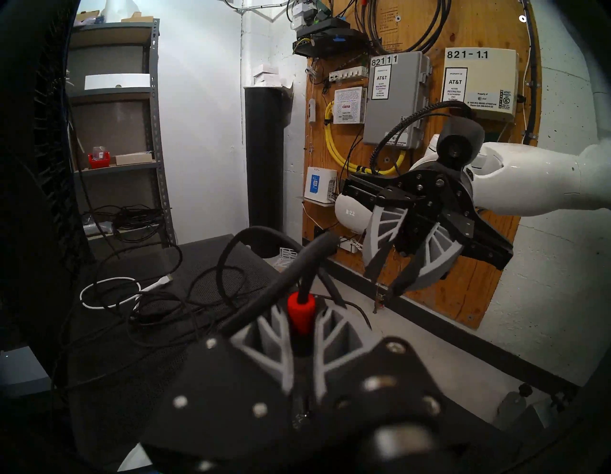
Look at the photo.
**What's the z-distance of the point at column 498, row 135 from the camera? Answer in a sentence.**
The depth at the point at column 498, row 135 is 0.72 m.

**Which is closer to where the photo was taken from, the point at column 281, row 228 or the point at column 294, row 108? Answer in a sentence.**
The nearer to the camera, of the point at column 281, row 228 and the point at column 294, row 108, is the point at column 294, row 108.

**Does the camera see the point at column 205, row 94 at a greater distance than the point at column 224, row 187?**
No

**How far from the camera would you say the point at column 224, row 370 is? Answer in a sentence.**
The depth at the point at column 224, row 370 is 0.07 m.

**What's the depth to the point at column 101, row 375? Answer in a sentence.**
Along the camera's viewing axis, the point at column 101, row 375 is 0.19 m out.

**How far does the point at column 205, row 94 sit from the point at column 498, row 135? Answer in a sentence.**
distance from the point at column 498, row 135 to the point at column 205, row 94 is roughly 1.65 m

